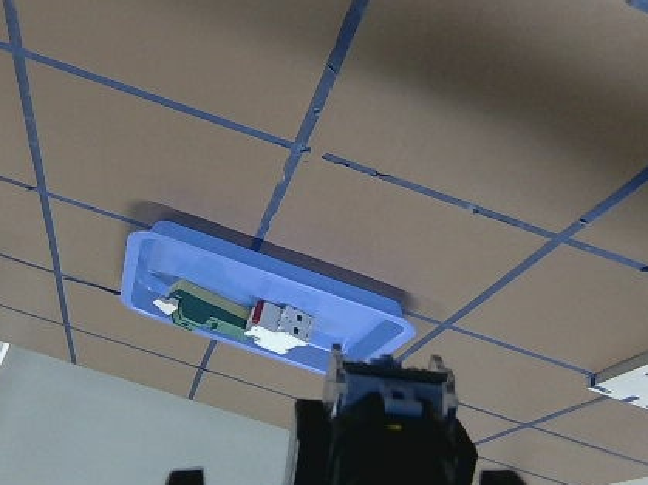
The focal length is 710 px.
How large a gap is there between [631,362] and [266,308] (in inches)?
16.65

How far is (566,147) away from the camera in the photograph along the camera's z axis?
0.523 metres

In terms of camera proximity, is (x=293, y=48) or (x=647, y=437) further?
(x=647, y=437)

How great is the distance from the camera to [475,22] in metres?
0.441

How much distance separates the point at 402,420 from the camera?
6.84 inches

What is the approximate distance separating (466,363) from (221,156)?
468 millimetres

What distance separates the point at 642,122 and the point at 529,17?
119 millimetres

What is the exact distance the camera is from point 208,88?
21.77 inches

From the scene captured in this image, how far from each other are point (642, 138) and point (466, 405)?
2.158 feet

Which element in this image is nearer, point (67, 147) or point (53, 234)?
point (67, 147)

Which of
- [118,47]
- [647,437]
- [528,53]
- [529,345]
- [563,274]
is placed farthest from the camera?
[647,437]

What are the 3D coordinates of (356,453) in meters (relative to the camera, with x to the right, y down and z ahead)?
(0.007, 0.049, 0.165)

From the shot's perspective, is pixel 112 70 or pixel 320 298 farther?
pixel 320 298

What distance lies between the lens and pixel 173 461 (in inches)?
86.20

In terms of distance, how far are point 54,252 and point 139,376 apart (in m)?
0.507

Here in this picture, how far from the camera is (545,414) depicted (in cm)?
103.0

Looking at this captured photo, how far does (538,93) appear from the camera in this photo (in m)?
0.483

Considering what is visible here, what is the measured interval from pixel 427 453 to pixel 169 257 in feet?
2.334

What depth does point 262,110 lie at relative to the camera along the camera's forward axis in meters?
0.562

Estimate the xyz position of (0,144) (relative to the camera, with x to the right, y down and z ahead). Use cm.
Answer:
(-32.3, -9.8, 70.1)

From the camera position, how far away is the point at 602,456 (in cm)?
113.9

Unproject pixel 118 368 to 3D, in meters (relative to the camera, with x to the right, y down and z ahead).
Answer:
(-0.393, 0.241, 1.351)

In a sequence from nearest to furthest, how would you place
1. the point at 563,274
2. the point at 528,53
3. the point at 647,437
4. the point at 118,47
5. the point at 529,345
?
1. the point at 528,53
2. the point at 118,47
3. the point at 563,274
4. the point at 529,345
5. the point at 647,437
